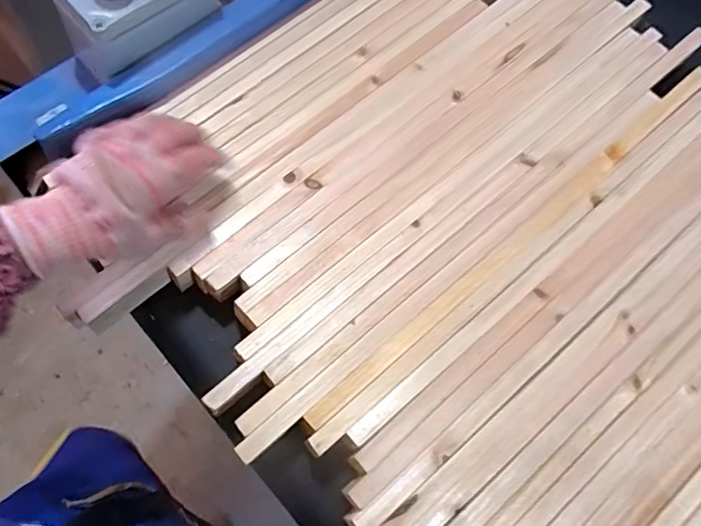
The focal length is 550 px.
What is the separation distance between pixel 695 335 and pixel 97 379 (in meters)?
1.168

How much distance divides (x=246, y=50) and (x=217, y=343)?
27.7 centimetres

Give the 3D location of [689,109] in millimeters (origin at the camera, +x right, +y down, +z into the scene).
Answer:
(305, -141, 576)

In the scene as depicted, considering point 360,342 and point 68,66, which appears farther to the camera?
point 68,66

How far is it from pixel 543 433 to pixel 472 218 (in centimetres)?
17.9

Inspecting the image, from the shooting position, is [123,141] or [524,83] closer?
[123,141]

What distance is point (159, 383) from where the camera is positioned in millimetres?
1249

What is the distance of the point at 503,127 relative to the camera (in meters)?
0.538

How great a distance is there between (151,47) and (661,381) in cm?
50.1

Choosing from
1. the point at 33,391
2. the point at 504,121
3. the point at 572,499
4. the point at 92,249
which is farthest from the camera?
the point at 33,391

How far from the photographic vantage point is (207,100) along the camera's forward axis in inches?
19.46

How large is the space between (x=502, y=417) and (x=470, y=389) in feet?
0.096

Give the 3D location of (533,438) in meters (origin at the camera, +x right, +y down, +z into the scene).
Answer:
(0.130, 0.130, 0.434)

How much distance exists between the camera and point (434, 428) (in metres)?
0.425

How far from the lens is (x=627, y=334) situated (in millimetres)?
475

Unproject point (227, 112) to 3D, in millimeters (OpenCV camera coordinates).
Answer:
(-114, -137, 495)

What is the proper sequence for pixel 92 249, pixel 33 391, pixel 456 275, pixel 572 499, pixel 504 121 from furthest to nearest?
pixel 33 391 > pixel 504 121 > pixel 456 275 > pixel 572 499 > pixel 92 249

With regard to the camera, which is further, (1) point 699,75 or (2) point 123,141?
(1) point 699,75

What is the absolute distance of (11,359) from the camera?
119.3cm

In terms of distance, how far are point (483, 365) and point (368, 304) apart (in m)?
0.099

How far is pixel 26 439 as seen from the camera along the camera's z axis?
1.162 metres

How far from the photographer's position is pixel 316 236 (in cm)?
46.6

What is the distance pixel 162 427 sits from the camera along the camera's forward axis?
1.224 meters
